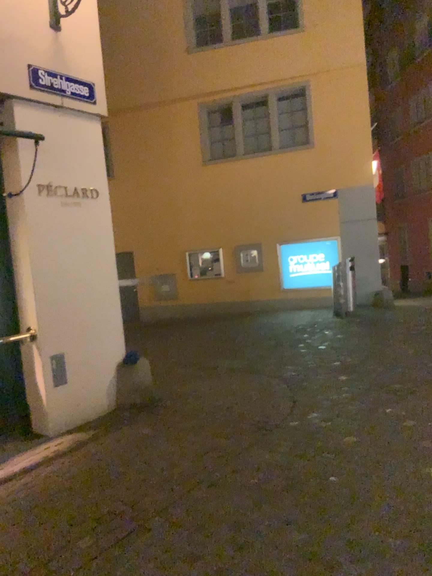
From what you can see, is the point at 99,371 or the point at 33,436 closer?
the point at 33,436

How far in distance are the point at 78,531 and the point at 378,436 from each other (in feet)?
7.27

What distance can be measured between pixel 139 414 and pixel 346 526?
8.55ft

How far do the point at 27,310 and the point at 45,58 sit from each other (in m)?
2.33

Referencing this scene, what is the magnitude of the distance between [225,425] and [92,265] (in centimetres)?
205

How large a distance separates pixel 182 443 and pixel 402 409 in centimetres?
192

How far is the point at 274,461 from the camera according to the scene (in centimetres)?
345

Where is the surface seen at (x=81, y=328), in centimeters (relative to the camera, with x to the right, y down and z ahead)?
(-132, 46, 476)

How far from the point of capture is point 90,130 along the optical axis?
16.1 feet

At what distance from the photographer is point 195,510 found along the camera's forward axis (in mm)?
2898

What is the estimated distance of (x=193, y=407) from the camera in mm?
4832

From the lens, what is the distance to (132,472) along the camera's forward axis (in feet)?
11.5

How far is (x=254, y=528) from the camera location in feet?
8.65

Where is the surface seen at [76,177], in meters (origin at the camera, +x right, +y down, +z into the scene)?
(-1.36, -1.02, 4.75)

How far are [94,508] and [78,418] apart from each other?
1.69 metres

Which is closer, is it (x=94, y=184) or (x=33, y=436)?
(x=33, y=436)

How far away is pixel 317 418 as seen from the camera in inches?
165

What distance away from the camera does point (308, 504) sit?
9.25 ft

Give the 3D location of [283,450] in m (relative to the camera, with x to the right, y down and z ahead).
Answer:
(0.51, 1.26, 3.62)

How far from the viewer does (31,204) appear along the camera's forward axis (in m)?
4.39
